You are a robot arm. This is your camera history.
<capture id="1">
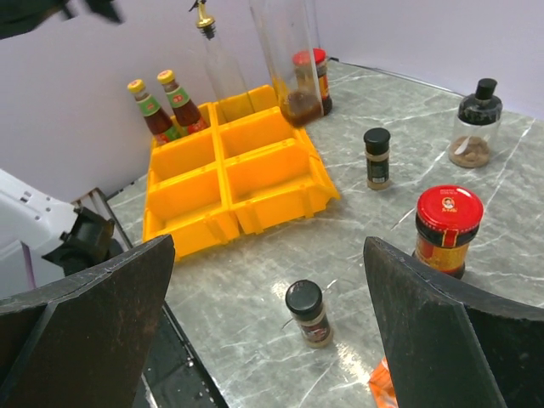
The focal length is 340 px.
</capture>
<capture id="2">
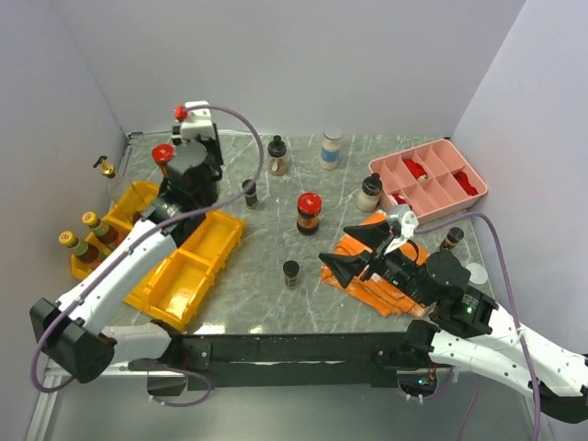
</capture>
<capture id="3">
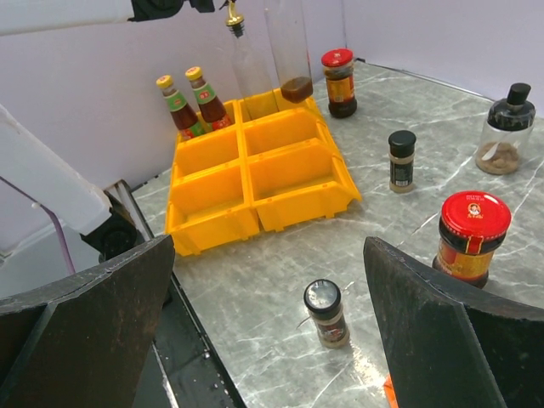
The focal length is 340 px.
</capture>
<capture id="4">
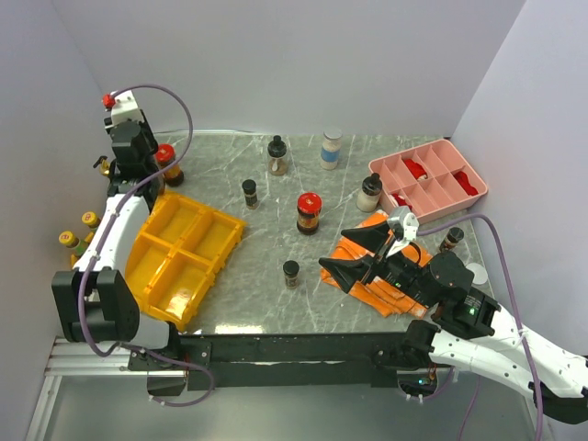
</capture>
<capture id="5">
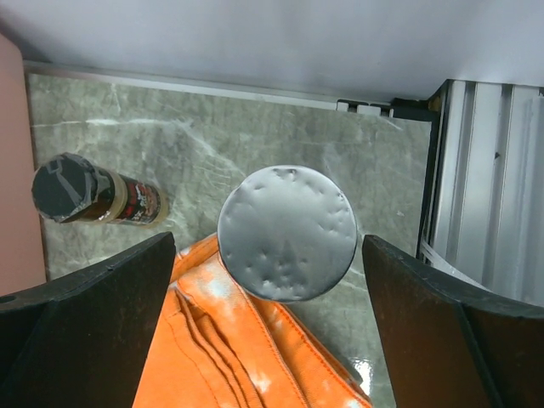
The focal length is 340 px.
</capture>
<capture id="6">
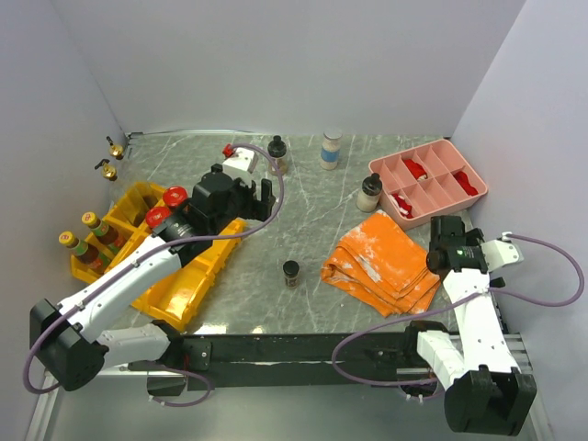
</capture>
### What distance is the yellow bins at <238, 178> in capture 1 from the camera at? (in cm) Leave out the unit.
61.2

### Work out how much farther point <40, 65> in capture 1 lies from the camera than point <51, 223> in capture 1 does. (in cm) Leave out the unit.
15.6

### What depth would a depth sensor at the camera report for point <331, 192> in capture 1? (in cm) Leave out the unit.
54.4

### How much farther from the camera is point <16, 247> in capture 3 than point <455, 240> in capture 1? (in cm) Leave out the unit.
37.5

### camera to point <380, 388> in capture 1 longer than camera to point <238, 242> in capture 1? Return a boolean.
False

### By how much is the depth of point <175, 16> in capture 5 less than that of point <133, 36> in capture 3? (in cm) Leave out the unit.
39.9

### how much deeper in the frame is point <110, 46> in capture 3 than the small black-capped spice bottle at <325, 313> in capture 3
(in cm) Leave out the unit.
28.7

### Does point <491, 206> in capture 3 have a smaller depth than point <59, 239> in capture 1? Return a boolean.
True

